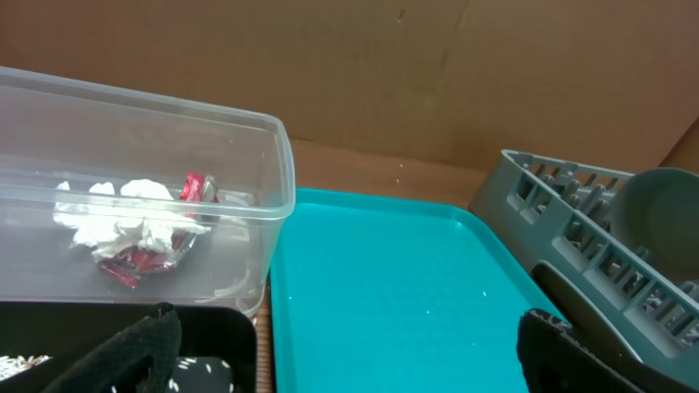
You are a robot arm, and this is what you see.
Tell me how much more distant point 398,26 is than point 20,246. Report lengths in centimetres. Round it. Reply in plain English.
My estimate is 34 cm.

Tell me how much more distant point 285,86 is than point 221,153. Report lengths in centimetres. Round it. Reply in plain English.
My estimate is 18 cm.

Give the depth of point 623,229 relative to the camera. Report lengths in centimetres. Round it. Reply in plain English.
The camera is 41 cm from point 623,229.

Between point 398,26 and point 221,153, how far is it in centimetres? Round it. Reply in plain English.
Around 35 cm.

